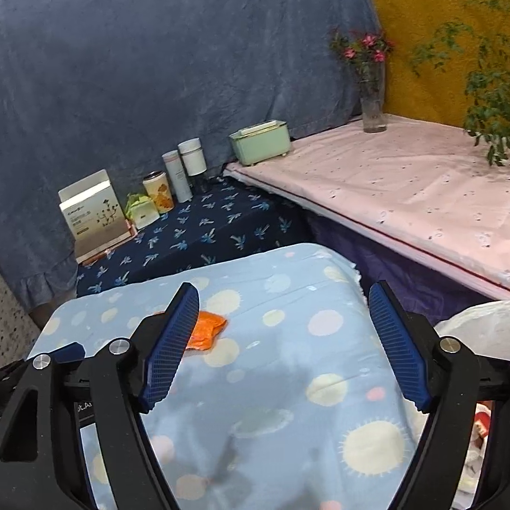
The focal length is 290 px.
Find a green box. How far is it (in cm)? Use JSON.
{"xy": [261, 142], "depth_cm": 96.5}
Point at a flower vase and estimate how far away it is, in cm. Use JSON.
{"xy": [372, 99], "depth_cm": 105.6}
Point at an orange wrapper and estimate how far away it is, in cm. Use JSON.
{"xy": [209, 328], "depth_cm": 38.5}
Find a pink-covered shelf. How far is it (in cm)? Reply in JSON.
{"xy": [495, 208], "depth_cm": 44.8}
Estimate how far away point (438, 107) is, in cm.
97.4
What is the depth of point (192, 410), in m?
0.285
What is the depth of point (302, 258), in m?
0.533
